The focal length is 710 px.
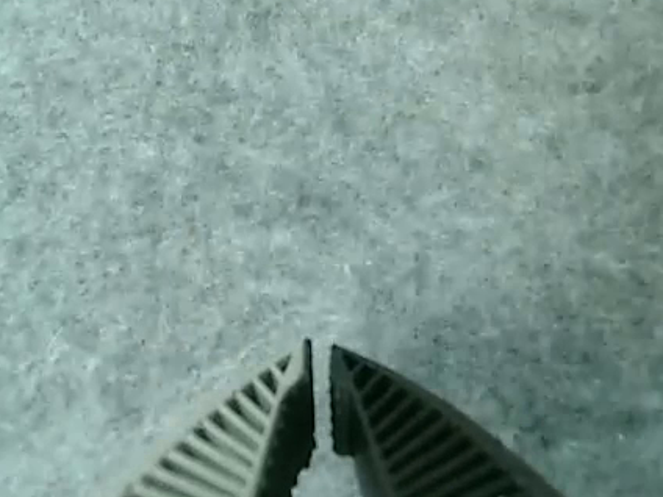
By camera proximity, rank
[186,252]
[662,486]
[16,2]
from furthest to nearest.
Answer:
[16,2], [186,252], [662,486]

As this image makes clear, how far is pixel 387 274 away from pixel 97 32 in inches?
3.39

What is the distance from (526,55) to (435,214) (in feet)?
0.128

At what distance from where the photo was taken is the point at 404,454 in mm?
93

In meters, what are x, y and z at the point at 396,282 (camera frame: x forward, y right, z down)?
(0.139, 0.013, 0.007)

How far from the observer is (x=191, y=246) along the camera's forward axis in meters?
0.147

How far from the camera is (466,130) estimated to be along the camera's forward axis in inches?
5.68

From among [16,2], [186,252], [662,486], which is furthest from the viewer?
[16,2]

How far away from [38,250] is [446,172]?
8.6 cm

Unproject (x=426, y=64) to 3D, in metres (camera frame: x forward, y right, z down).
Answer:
(0.148, 0.020, -0.039)

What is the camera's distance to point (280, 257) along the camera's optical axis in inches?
5.65

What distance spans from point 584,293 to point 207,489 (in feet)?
0.266

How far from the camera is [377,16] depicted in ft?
0.499

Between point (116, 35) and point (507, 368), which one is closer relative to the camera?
point (507, 368)

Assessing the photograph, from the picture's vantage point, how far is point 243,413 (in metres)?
0.103

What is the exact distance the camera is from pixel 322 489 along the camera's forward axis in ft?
0.428

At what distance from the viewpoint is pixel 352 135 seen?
5.81 inches

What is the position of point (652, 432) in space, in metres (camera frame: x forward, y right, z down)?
(0.128, 0.059, 0.034)

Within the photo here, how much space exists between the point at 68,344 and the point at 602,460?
105 mm

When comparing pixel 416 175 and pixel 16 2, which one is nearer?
pixel 416 175

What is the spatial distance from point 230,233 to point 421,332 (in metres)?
0.044

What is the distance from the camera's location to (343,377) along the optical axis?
0.113 meters
